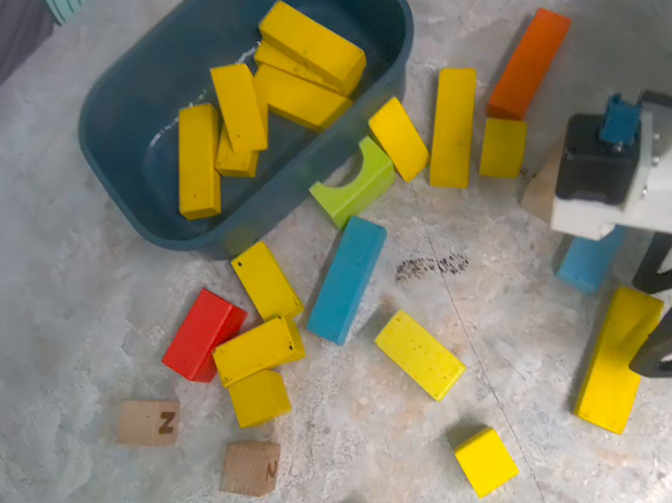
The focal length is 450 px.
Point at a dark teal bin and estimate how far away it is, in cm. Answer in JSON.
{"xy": [110, 123], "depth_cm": 34.6}
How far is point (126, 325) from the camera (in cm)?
36.1
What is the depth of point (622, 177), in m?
0.197
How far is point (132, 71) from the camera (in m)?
0.343
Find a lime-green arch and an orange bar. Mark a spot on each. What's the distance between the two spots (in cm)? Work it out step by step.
Lime-green arch: at (352, 182), depth ≈ 32.8 cm
Orange bar: at (528, 64), depth ≈ 34.3 cm
Difference in the image plane ≈ 16.0 cm
Depth difference = 34.3 - 32.8 = 1.5 cm
Straight-line distance = √(difference in the image plane² + depth difference²) = √(16.0² + 1.5²) = 16.1 cm
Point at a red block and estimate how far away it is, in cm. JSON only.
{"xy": [201, 333], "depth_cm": 32.0}
